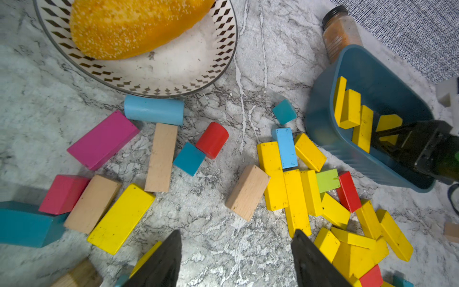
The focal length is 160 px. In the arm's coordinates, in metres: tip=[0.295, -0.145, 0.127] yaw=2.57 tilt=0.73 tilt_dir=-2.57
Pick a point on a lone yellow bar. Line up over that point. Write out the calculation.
Lone yellow bar: pixel (121, 218)
Where the gripper would land: (202, 205)
Gap right in the picture ~ -0.085 m
Gap up in the picture ~ -0.005 m
Picture right, in the arm's axes = (cos(yaw), sin(yaw)) = (cos(2.57), sin(2.57)) = (-0.841, 0.541)
Picture up, in the arm's axes = (-sin(yaw), cos(yaw)) = (-0.541, -0.841)
Move = gap right * picture right + gap up * picture up = -0.085 * (-0.841, 0.541) + (-0.005) * (-0.541, -0.841) = (0.074, -0.042) m
Goal = tip + move = (0.295, -0.145) + (0.074, -0.042) = (0.369, -0.187) m
Distance to move = sqrt(0.074**2 + (-0.042)**2) = 0.085 m
Already lined up (within 0.02 m)? 0.085 >= 0.02, so no
